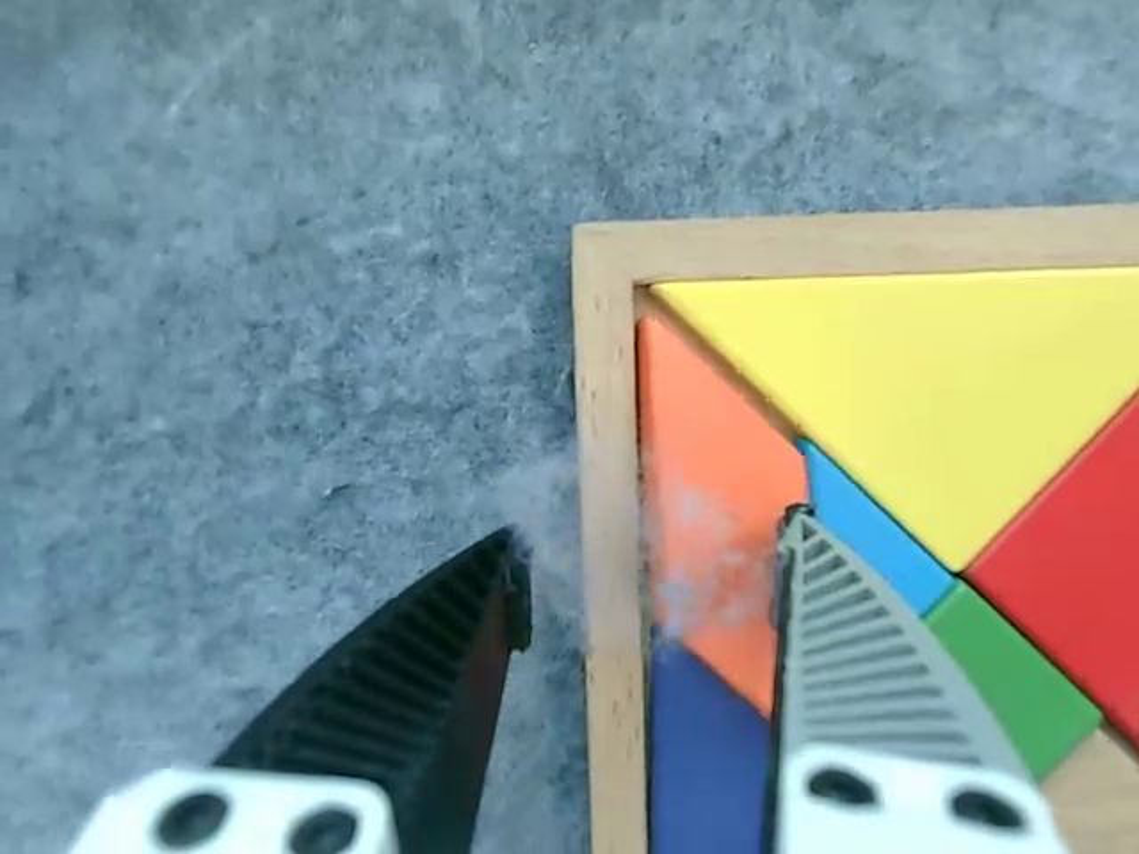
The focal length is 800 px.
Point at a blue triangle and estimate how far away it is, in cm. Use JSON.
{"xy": [848, 511], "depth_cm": 12.9}
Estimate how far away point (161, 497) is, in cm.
13.7
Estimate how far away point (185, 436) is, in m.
0.136
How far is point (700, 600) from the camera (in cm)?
13.1
